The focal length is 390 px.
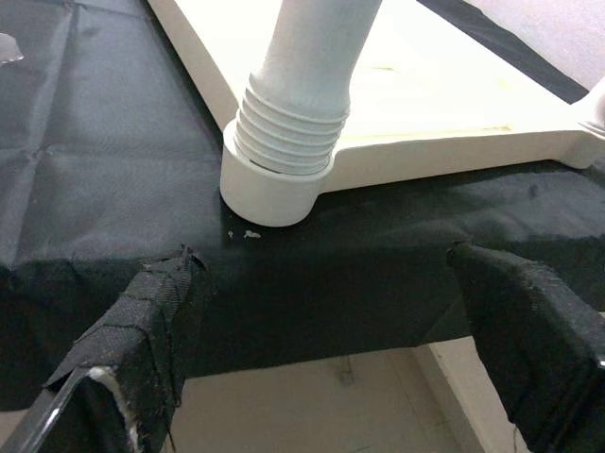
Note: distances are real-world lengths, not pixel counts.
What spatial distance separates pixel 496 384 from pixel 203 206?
13.5 cm

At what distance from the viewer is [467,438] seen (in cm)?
85.3

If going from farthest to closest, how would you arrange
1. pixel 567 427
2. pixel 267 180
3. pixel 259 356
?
pixel 259 356 > pixel 267 180 > pixel 567 427

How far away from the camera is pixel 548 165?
29.5 cm

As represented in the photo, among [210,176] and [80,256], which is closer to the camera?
[80,256]

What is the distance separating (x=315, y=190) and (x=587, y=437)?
0.437 feet

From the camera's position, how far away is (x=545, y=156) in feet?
0.988

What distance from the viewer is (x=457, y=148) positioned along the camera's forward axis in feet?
0.779

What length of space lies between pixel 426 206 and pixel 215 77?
0.141 m

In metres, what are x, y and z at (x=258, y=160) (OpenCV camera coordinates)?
(-0.020, -0.029, 0.165)

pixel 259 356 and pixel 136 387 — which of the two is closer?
pixel 136 387

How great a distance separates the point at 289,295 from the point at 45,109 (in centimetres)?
15.5

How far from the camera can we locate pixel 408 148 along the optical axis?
0.214 m

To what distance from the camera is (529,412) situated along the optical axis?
6.9cm

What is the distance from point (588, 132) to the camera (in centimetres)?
30.4

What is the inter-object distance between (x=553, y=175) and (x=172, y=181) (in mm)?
267

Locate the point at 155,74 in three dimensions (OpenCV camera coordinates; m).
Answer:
(-0.094, -0.097, 0.242)

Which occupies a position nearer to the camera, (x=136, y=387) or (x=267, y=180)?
(x=136, y=387)

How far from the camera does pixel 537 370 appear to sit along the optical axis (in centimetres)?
6.8

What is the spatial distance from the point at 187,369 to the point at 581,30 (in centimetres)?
78.7

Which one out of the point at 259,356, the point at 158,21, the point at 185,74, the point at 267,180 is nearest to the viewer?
the point at 267,180

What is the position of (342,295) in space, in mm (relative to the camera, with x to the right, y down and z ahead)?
(19, 35, 197)

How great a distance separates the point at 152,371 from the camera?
0.069 m
